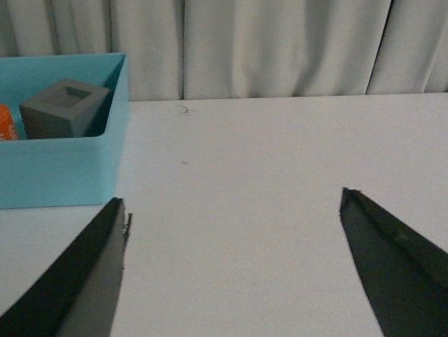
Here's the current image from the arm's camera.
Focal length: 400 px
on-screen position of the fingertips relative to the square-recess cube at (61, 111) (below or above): below
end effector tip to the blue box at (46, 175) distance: 37.5 cm
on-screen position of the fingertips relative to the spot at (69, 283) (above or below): above
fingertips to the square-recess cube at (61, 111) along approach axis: 35.7 cm
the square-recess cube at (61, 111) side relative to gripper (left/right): left
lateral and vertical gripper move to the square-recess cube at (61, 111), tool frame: 16.5 cm to the left and 17.7 cm down
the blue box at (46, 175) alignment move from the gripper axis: 16.2 cm to the left and 20.8 cm down
